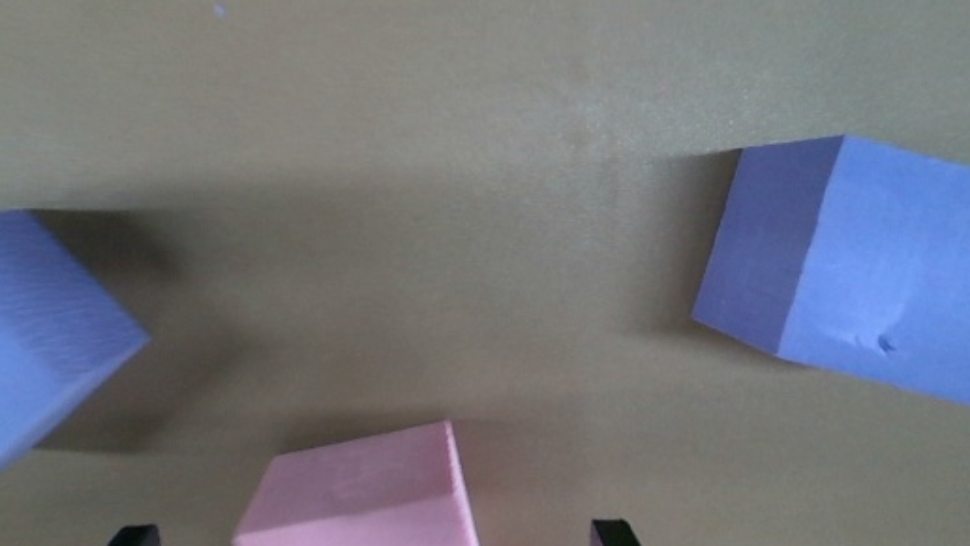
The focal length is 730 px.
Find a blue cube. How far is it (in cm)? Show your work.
Position in the image: (863, 259)
Edge pixels: (842, 370), (901, 151)
Size in pixels = √((901 - 842)² + (370 - 151)²) = 227 px
True size ≈ 5.8 cm
Depth = focal length · true size / size in pixels = 730 · 5.8 / 227 = 18.7 cm
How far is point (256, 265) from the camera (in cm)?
24.3
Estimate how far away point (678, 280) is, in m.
0.244
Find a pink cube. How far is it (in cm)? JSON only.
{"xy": [355, 545], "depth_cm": 19.3}
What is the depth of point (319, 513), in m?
0.197
